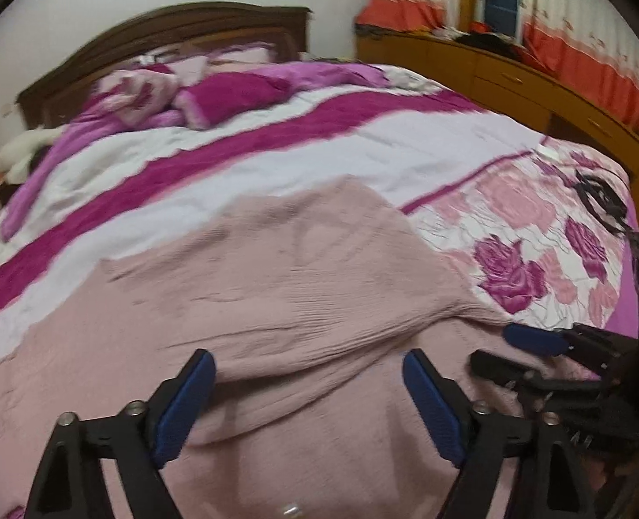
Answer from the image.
am i right that the pale pink knitted cardigan seen at (274, 291) is further from camera than the point at (315, 512)
Return a boolean. Don't guess: give "NOT_FOUND" if it isn't shown.
True
